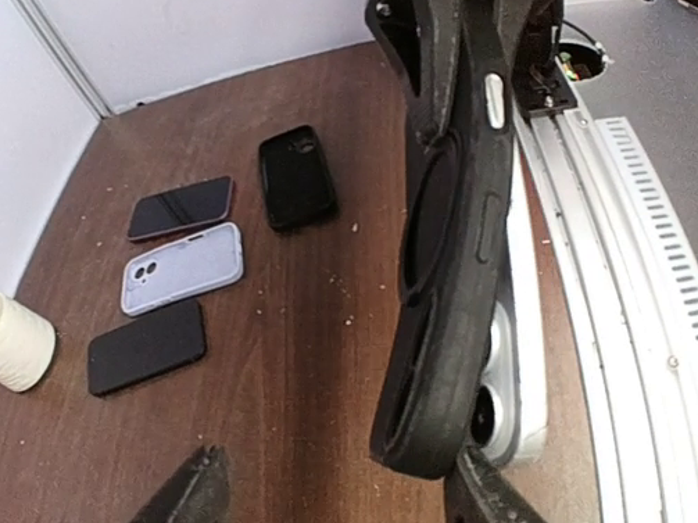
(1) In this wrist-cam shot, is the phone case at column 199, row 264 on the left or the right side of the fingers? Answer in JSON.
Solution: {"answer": "left"}
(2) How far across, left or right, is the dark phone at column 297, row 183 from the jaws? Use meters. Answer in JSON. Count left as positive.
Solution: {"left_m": 0.045}
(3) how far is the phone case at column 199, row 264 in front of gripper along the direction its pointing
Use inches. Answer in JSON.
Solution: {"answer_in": 14.4}
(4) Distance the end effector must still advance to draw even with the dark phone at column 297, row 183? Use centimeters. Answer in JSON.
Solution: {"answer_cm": 43.0}
